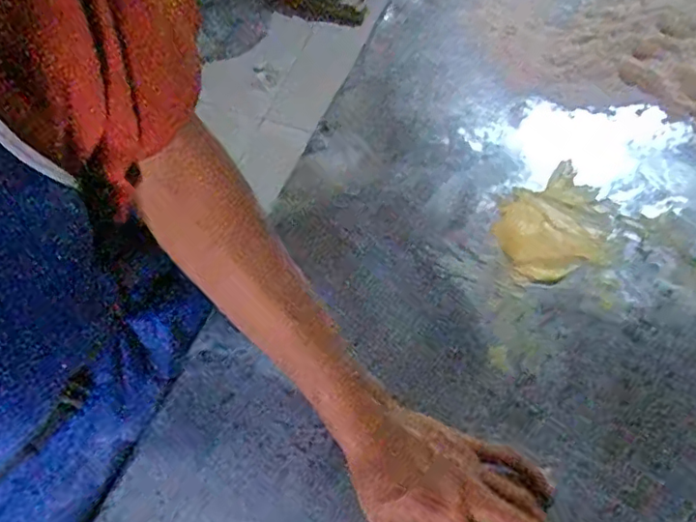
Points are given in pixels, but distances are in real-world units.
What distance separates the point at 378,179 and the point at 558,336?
0.211 meters

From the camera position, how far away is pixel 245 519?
1.411ft

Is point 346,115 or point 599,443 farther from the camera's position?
point 346,115

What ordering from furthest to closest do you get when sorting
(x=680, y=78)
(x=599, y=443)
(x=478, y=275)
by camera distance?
(x=680, y=78) > (x=478, y=275) > (x=599, y=443)

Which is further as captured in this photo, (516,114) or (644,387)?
(516,114)

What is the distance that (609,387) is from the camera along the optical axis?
1.432 ft

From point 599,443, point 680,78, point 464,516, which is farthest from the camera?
point 680,78

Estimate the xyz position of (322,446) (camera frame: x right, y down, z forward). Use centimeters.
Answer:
(-1.9, 13.9, 43.4)

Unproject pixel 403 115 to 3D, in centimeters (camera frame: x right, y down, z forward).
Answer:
(5.6, -14.7, 58.3)

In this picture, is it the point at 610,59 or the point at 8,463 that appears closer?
the point at 8,463

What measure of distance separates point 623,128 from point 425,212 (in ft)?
0.658

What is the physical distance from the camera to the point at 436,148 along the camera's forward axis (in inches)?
21.64

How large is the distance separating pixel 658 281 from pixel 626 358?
0.072 meters

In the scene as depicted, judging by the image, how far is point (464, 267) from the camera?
1.600ft

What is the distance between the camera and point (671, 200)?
0.501 meters

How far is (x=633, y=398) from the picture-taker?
1.408ft

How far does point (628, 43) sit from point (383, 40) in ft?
0.807

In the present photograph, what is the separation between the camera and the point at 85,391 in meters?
0.425

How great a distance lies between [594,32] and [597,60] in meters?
0.027

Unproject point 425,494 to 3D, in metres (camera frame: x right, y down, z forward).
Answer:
(0.051, 0.152, 0.375)

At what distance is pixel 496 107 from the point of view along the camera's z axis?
56.4cm

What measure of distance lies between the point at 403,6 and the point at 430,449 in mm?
490

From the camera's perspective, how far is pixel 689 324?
1.459 ft
